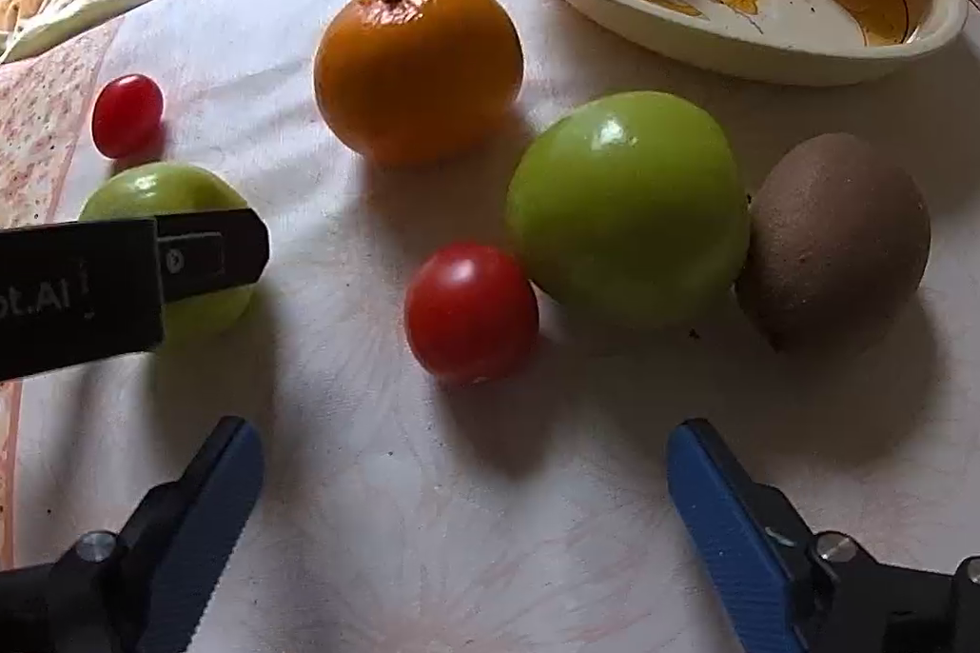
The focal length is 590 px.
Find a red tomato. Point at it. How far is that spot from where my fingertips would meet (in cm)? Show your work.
Where the fingertips would meet: pixel (467, 431), depth ≈ 12.9 cm
Red tomato: pixel (471, 312), depth ≈ 12.6 cm
Forward = object depth - fingertip depth = 12.6 - 12.9 = -0.3 cm
Right of the fingertips ≈ 0.1 cm
Down from the fingertips ≈ -2.7 cm
Total distance = sqrt(forward^2 + right^2 + down^2) = sqrt((-0.3)^2 + 0.1^2 + (-2.7)^2) = 2.7 cm
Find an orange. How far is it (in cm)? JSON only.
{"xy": [419, 65], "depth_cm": 14.1}
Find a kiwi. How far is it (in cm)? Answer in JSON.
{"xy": [833, 241], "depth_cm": 10.8}
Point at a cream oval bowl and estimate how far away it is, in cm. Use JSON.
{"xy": [747, 55], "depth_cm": 14.7}
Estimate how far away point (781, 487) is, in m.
0.12
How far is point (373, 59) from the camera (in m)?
0.14
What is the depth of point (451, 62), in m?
0.14
